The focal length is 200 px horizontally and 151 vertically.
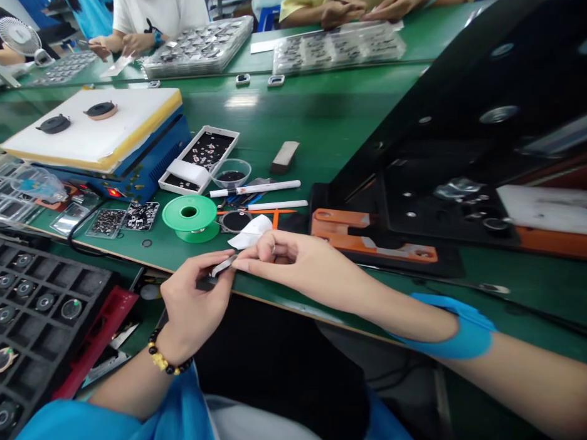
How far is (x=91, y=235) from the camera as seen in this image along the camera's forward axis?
0.743 ft

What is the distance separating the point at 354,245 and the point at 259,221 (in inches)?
4.41

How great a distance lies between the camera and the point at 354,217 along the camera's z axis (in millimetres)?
324

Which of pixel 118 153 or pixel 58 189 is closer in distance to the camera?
pixel 118 153

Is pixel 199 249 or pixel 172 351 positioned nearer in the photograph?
pixel 172 351

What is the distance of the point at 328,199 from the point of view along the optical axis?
34.4cm

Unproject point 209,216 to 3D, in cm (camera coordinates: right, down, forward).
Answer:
(-9.6, -0.6, 23.3)

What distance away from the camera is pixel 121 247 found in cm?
23.7

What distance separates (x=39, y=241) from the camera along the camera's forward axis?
0.339m

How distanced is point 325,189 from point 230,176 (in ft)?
0.479

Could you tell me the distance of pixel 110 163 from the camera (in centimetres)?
17.0

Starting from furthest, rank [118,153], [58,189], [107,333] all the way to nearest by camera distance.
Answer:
[107,333]
[58,189]
[118,153]

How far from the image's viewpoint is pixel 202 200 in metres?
0.241

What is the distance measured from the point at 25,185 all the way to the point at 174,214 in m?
0.320

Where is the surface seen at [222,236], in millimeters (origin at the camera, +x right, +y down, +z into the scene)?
(-98, 34, 292)

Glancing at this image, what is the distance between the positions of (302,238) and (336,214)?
10.7 centimetres

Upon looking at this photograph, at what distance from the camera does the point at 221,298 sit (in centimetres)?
21.1

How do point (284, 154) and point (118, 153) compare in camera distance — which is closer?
point (118, 153)

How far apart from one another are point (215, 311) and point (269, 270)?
89 mm

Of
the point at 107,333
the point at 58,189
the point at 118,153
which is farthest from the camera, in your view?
the point at 107,333

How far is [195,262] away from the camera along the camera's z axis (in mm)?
193

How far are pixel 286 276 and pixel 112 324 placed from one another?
46.7cm

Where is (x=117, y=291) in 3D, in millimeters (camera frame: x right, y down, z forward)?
(-398, 242, 355)
